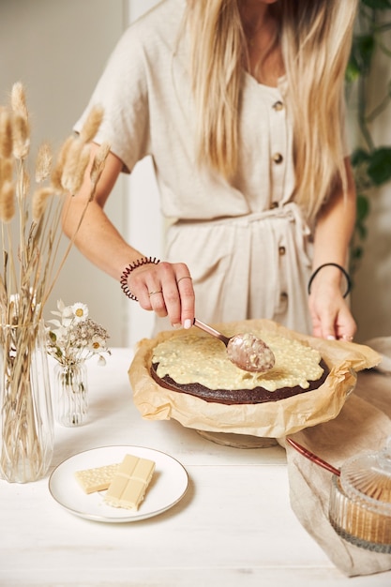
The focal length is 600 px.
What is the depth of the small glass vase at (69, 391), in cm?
112.3
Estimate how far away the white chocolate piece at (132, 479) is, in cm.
88.3
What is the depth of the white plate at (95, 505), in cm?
90.7
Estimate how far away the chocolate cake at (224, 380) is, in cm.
110.1
